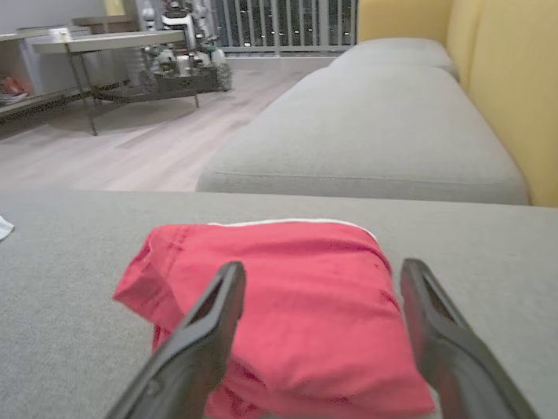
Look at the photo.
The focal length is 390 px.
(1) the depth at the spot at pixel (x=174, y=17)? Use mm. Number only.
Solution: 2800
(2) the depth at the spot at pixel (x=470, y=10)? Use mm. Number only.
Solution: 1436
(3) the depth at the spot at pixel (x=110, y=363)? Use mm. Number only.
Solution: 253
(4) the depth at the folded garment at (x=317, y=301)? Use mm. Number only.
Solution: 203
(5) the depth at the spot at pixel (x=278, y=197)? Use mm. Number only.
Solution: 461
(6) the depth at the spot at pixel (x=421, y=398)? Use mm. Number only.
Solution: 176
